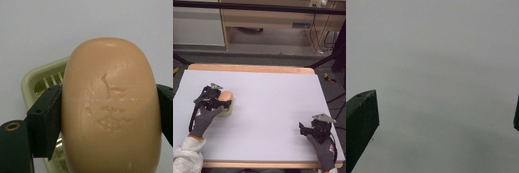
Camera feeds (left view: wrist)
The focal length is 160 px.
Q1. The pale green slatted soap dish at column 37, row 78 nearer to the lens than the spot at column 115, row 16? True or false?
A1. True

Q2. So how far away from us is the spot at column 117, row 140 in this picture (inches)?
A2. 2.8 in

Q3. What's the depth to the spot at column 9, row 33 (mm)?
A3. 233 mm

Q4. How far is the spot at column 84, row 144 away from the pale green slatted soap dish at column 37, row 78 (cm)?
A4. 11.8 cm

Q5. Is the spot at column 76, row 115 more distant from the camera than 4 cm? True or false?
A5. True

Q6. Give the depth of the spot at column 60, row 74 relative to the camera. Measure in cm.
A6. 18.0 cm

